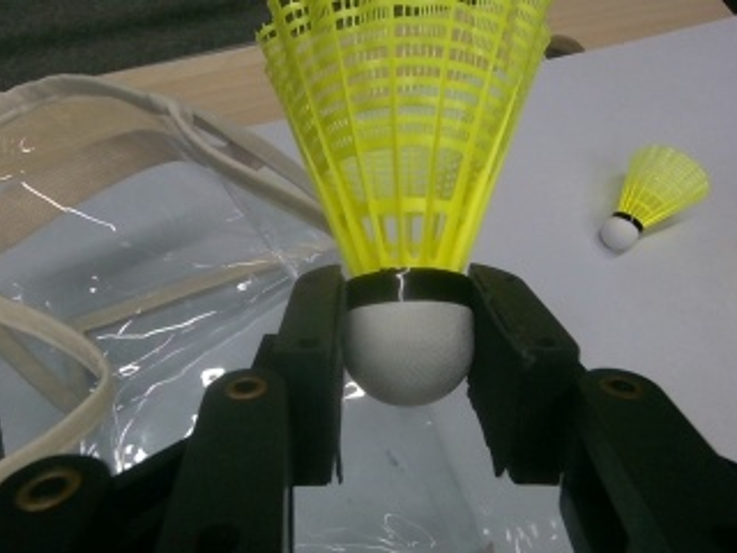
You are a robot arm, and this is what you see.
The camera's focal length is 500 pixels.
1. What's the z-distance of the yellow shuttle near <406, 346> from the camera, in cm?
Along the camera's viewing axis, the yellow shuttle near <406, 346> is 8.3 centimeters out.
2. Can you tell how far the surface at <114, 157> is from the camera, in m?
The z-distance from the camera to the surface at <114, 157> is 0.266 meters.
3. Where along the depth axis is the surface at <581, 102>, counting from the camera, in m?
The surface at <581, 102> lies at roughly 0.466 meters from the camera.
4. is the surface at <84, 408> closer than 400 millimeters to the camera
yes
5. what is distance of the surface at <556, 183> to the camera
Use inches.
The surface at <556, 183> appears at a camera distance of 16.8 inches.
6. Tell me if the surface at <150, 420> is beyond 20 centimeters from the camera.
yes
